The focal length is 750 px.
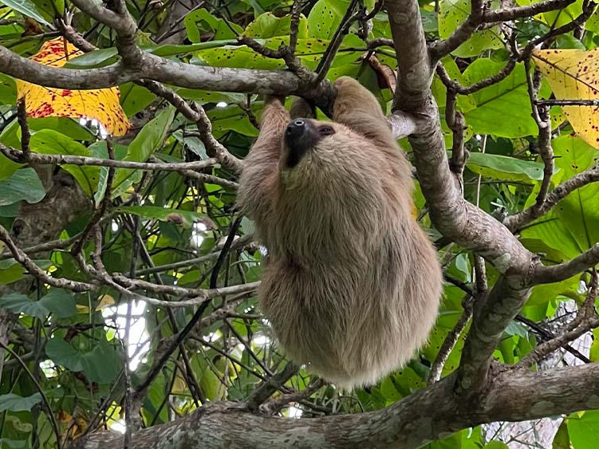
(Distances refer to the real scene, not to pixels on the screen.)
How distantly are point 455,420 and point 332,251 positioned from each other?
2.78ft

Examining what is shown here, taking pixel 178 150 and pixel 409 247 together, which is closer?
pixel 409 247

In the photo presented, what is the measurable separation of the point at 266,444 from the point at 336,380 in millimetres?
428

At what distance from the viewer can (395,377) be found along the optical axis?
159 inches

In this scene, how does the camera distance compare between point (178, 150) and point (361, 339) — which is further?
point (178, 150)

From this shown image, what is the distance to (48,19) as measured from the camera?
9.55ft

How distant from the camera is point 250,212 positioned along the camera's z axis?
10.8 feet

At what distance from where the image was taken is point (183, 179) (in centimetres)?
446

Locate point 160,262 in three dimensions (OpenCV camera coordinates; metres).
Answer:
(-0.98, 0.27, 5.31)

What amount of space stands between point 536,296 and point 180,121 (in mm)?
1922

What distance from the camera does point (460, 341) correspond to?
393cm

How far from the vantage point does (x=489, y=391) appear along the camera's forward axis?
9.76ft

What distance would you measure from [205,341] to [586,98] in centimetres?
254

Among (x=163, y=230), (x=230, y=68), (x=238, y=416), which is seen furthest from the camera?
(x=163, y=230)

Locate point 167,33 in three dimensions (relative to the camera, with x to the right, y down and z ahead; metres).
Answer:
(-0.70, -1.02, 4.01)

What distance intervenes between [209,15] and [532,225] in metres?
1.75

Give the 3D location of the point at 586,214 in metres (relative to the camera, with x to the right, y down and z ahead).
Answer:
(1.20, -0.04, 3.15)

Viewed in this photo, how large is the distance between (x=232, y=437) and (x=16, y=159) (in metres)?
1.74

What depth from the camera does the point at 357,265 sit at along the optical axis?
10.2 ft

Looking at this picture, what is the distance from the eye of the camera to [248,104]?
3.31 m

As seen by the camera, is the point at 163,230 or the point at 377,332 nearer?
the point at 377,332

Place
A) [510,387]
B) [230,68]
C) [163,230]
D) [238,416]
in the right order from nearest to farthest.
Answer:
1. [230,68]
2. [510,387]
3. [238,416]
4. [163,230]

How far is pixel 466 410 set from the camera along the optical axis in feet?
9.87
